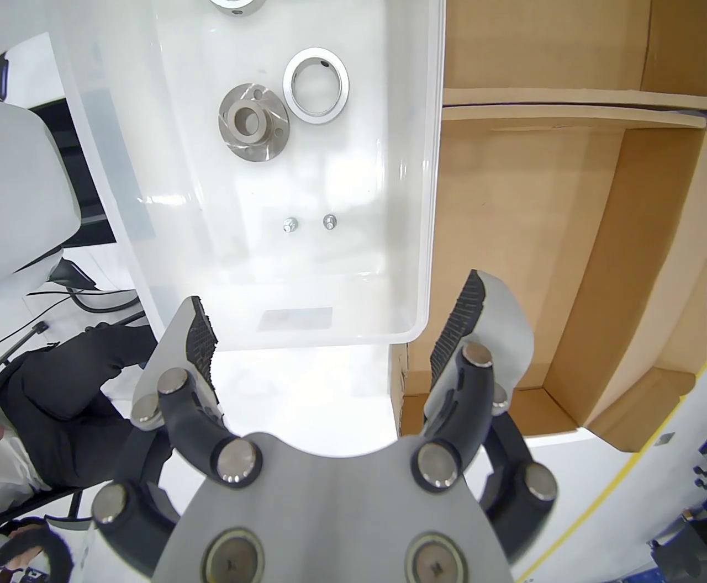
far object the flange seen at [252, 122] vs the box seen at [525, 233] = box
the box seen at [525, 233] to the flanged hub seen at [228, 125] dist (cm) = 27.8
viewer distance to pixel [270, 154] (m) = 0.220
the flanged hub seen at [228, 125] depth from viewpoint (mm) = 196
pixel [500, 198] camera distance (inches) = 9.3
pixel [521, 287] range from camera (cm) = 27.5
